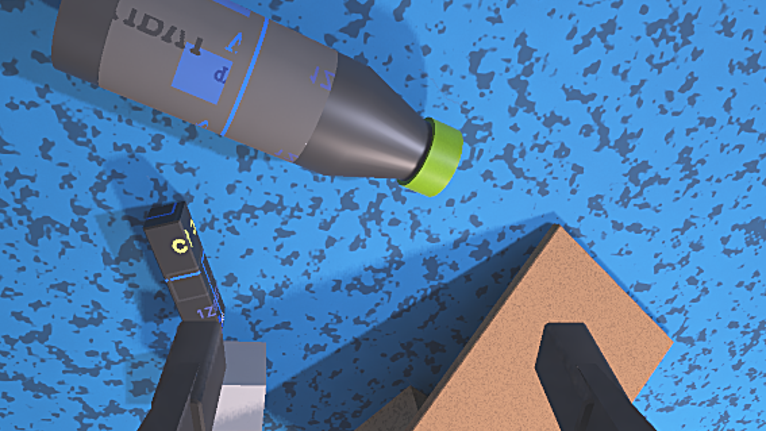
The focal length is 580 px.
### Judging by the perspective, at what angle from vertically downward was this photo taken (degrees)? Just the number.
30

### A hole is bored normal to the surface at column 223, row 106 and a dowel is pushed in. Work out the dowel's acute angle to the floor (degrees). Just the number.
74

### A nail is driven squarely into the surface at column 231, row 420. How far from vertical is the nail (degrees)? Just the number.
0

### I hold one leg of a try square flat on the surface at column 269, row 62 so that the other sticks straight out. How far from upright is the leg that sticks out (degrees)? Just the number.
35

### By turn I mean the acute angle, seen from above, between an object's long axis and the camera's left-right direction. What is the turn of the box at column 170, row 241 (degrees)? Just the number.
81

